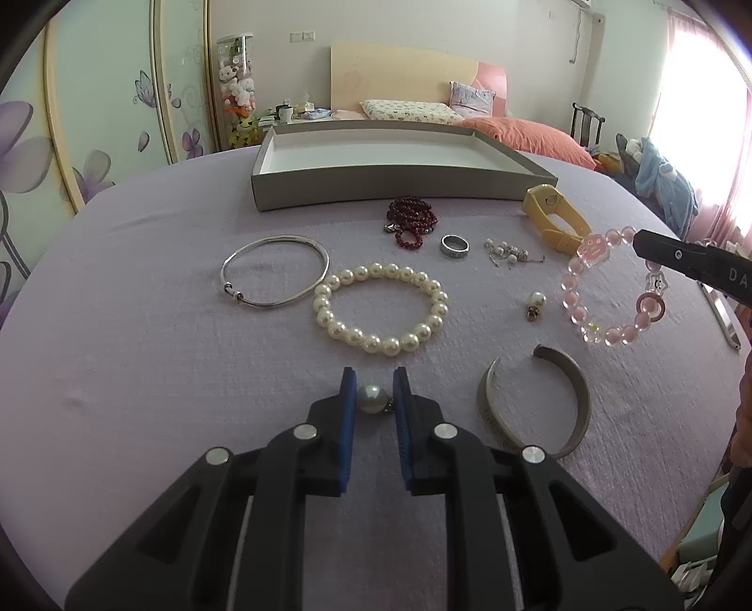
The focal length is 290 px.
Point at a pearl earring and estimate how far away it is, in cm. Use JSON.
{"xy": [372, 398], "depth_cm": 11.7}
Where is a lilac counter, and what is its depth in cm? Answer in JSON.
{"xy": [141, 329], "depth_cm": 13.9}
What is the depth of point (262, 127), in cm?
153.3
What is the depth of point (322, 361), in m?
0.138
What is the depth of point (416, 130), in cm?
38.9
